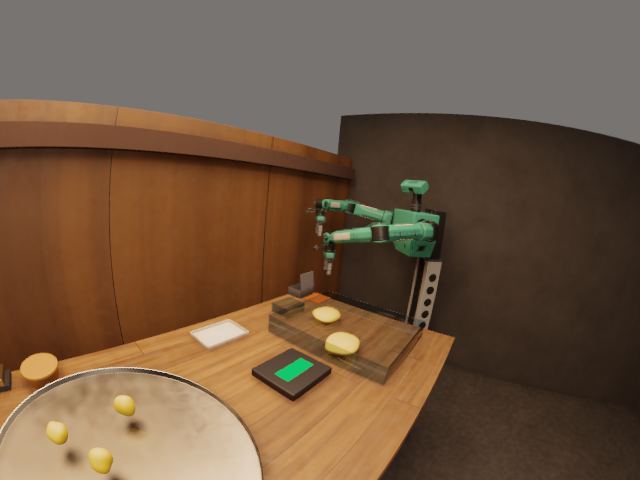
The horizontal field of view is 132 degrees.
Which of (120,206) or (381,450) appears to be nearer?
(381,450)

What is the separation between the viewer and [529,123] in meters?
1.59

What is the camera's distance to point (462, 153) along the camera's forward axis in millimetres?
1955

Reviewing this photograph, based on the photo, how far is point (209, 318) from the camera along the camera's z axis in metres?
1.55

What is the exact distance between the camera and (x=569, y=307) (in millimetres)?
1502

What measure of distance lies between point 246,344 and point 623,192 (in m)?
2.71

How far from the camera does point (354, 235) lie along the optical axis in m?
1.53

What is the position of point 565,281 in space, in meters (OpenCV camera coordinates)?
(1.882, 0.318, 1.526)

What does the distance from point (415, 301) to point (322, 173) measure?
3.972 feet

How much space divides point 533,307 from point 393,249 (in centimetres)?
132.8

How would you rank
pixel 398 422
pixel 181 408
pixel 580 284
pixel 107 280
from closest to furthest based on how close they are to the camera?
pixel 181 408 < pixel 398 422 < pixel 107 280 < pixel 580 284

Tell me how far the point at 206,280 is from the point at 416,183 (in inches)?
57.49

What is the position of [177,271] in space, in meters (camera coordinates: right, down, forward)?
(-0.754, 0.167, 1.331)

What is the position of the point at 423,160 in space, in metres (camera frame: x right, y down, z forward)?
(0.869, -0.667, 2.157)

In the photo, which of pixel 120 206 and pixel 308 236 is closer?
pixel 120 206

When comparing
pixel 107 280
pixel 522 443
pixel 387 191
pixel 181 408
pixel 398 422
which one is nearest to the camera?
pixel 181 408

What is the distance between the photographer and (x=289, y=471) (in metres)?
0.51

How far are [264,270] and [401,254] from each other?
1197 millimetres

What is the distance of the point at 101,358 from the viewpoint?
0.75 metres

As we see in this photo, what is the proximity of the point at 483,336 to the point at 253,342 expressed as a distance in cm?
189.4

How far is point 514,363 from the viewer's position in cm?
177.9

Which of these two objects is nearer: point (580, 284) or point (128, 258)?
point (128, 258)

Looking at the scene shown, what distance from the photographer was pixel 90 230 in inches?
36.18
